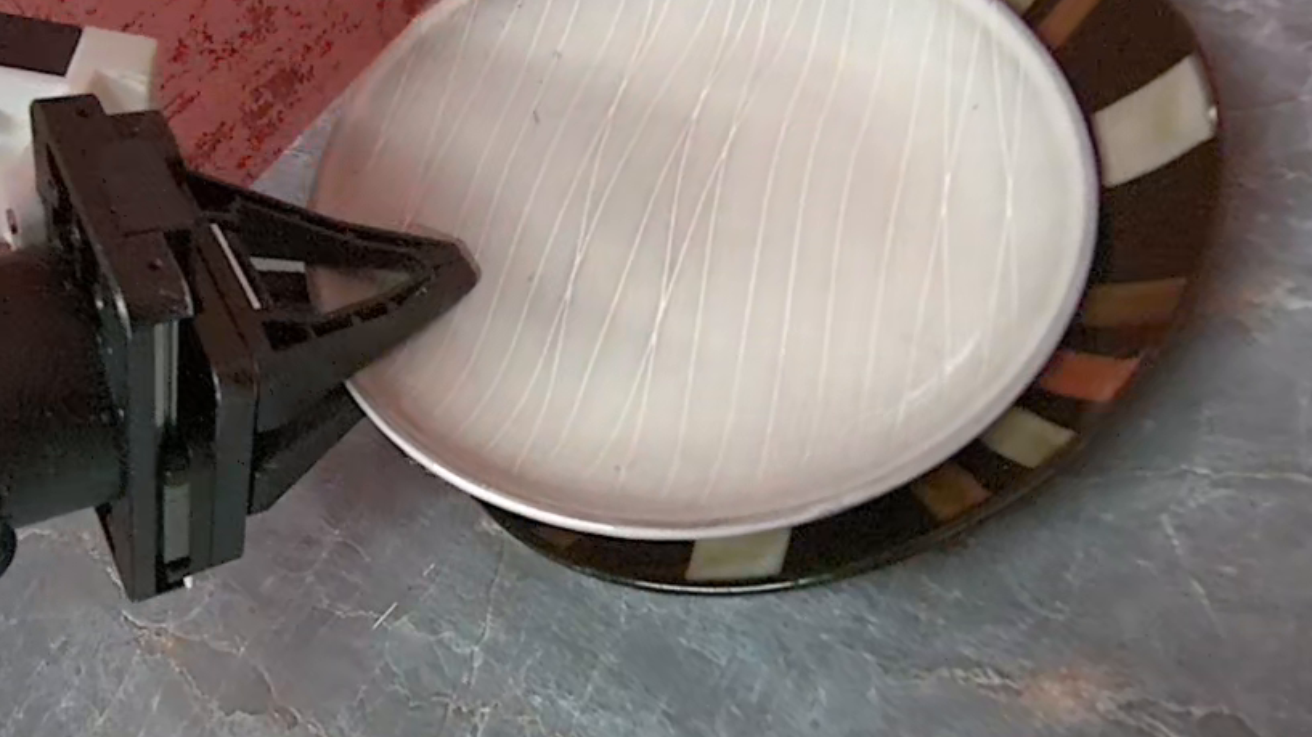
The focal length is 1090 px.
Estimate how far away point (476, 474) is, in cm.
26.0
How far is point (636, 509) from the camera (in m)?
0.25
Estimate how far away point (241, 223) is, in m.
0.27
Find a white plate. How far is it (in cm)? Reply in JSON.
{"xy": [741, 140], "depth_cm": 31.4}
